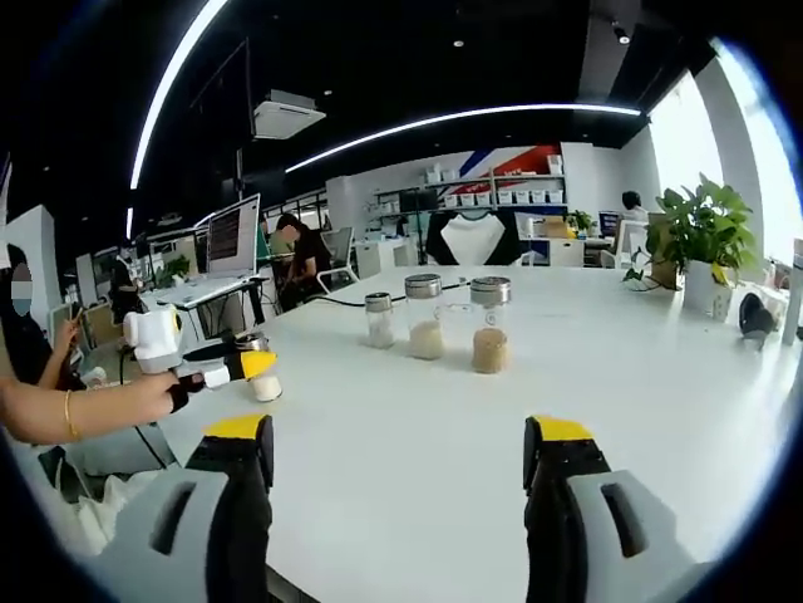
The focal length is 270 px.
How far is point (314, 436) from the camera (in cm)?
24.8
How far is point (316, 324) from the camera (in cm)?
59.8
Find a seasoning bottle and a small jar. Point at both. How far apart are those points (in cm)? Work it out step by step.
Seasoning bottle: pixel (378, 302), depth ≈ 42.5 cm
Small jar: pixel (422, 288), depth ≈ 36.6 cm
Difference across the image ≈ 6.8 cm
Depth difference = 42.5 − 36.6 = 5.9 cm
Total distance = √(difference across the image² + depth difference²) = √(6.8² + 5.9²) = 9.0 cm
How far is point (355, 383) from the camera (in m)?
0.35
